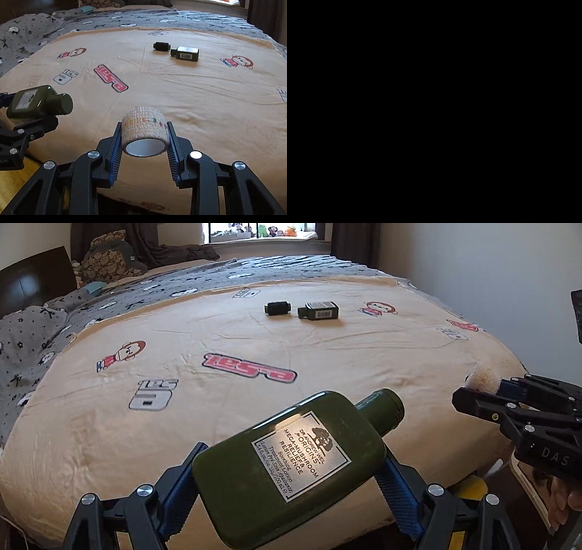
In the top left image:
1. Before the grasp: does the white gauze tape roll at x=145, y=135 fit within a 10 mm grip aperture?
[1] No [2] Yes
1
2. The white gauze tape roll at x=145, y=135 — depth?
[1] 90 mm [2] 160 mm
1
